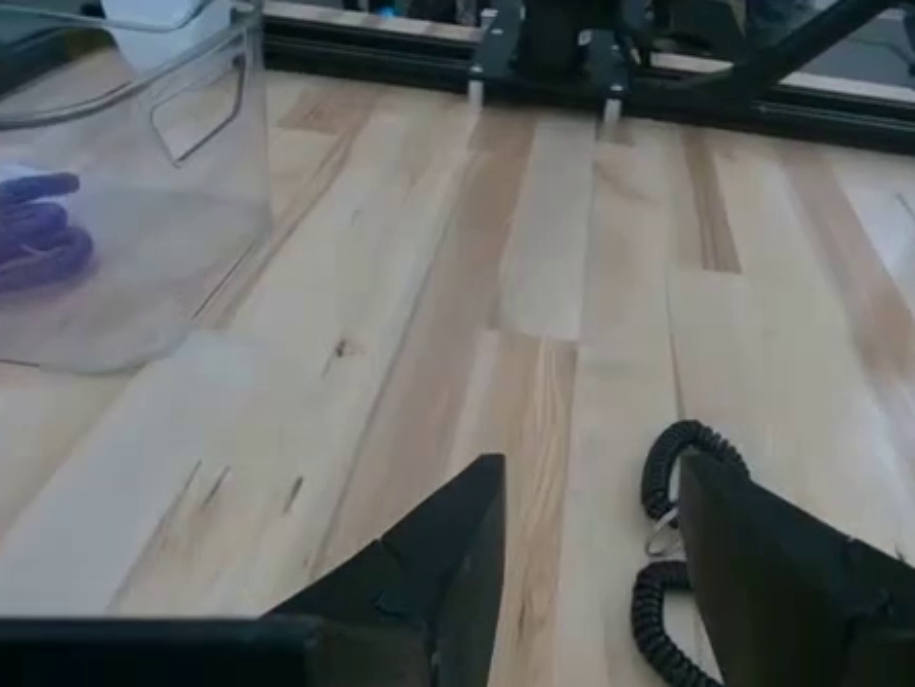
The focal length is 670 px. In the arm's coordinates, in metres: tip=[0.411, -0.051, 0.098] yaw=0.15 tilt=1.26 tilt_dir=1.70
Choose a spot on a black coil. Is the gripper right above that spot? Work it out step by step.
Black coil: at (650, 611)
Spot straight below the gripper: below the picture
Offset right in the picture ~ 0.032 m
Offset up in the picture ~ 0.047 m
Picture right, in the arm's axes = (cos(yaw), sin(yaw)) = (cos(0.15), sin(0.15)) = (0.989, 0.149)
Picture up, in the arm's axes = (-sin(yaw), cos(yaw)) = (-0.149, 0.989)
Move = offset right * picture right + offset up * picture up = 0.032 * (0.989, 0.149) + 0.047 * (-0.149, 0.989) = (0.025, 0.051) m
Target = tip + move = (0.411, -0.051) + (0.025, 0.051) = (0.436, 0.000) m
Length of the move = sqrt(0.025**2 + 0.051**2) = 0.057 m
Lined up (within 0.02 m)? 0.057 >= 0.02, so no
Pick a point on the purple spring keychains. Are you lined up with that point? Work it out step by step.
Purple spring keychains: at (11, 231)
Spot straight below the gripper: below the picture
Offset right in the picture ~ -0.254 m
Offset up in the picture ~ 0.208 m
Picture right, in the arm's axes = (cos(yaw), sin(yaw)) = (cos(0.15), sin(0.15)) = (0.989, 0.149)
Picture up, in the arm's axes = (-sin(yaw), cos(yaw)) = (-0.149, 0.989)
Move = offset right * picture right + offset up * picture up = -0.254 * (0.989, 0.149) + 0.208 * (-0.149, 0.989) = (-0.282, 0.168) m
Target = tip + move = (0.411, -0.051) + (-0.282, 0.168) = (0.129, 0.117) m
Length of the move = sqrt((-0.282)**2 + 0.168**2) = 0.328 m
Lined up (within 0.02 m)? 0.328 >= 0.02, so no
